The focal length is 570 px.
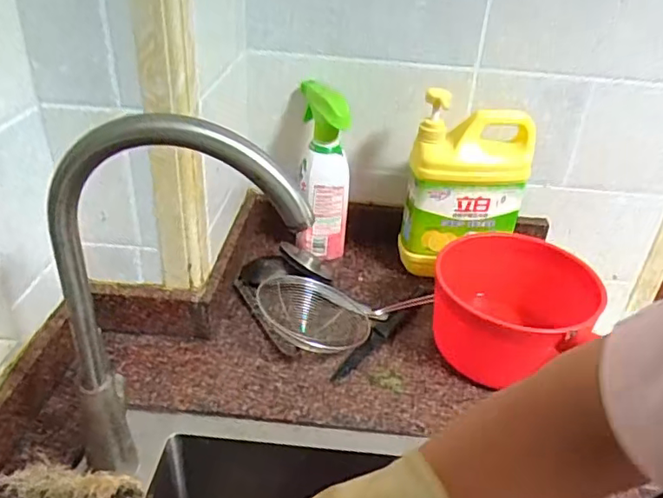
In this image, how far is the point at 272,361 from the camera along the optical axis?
63.8 cm

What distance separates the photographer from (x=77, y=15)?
1.612 ft

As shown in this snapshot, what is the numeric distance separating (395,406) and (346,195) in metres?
0.286

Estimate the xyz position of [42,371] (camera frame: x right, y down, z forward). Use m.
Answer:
(-0.287, 0.121, 0.564)

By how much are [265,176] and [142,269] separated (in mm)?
356

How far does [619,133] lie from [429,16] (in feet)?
0.972

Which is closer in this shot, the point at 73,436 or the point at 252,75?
the point at 73,436

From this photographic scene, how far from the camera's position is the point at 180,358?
63.1cm

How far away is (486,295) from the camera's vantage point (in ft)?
2.319

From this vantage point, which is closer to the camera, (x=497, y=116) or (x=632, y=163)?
(x=497, y=116)

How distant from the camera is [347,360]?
634 millimetres

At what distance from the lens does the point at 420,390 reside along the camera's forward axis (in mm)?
610

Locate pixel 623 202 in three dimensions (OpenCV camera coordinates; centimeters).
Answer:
(42.1, -6.6, 82.1)

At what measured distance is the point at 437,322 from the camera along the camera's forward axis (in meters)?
0.601

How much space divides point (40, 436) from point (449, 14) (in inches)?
27.33

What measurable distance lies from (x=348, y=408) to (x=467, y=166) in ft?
1.055

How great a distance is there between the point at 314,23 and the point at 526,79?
0.299 meters

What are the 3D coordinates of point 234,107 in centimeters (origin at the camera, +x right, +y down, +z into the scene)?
(-13.1, -19.1, 77.2)

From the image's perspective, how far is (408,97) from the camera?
78.2 cm

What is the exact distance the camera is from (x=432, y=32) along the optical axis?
841 mm

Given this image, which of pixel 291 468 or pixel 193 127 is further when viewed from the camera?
pixel 291 468

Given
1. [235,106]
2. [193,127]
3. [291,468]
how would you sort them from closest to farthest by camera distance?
[193,127] → [291,468] → [235,106]

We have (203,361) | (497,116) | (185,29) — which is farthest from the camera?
(497,116)
